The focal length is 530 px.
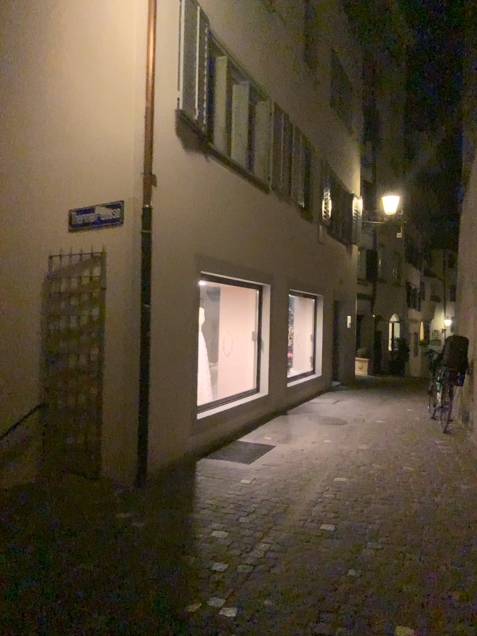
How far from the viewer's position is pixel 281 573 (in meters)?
3.20

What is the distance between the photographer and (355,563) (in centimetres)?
331

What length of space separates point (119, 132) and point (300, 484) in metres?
3.58

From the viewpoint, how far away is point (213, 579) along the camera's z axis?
3.15 meters

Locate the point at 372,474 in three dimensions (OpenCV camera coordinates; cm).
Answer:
(127, 154, 498)

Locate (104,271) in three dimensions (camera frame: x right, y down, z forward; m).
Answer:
(-1.19, -0.36, 4.75)

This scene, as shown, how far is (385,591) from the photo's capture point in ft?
9.84

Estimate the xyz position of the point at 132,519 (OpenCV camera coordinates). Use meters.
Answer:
(-0.79, 1.55, 3.94)

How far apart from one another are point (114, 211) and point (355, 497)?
3.24m

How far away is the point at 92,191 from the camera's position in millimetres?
4754

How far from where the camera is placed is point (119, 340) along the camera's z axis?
474cm

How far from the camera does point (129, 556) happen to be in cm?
335

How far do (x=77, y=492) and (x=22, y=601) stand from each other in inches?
65.2

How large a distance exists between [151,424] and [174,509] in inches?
37.9

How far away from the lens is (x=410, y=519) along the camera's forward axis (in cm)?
399

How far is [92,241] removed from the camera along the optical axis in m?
4.76
